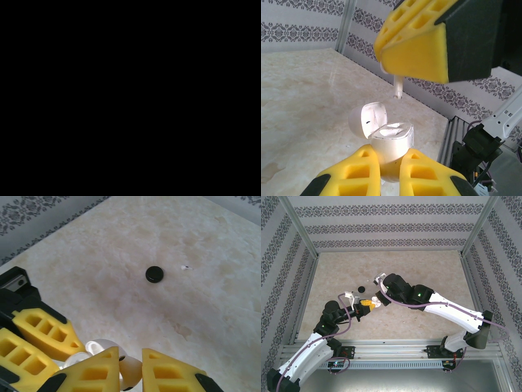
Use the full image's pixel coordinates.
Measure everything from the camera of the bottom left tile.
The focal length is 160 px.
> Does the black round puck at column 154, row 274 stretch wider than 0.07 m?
No
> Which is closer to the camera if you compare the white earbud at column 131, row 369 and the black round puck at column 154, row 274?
white earbud
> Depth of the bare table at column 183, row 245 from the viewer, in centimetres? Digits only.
48.5
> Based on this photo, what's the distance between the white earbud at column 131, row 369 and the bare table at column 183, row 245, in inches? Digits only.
18.4
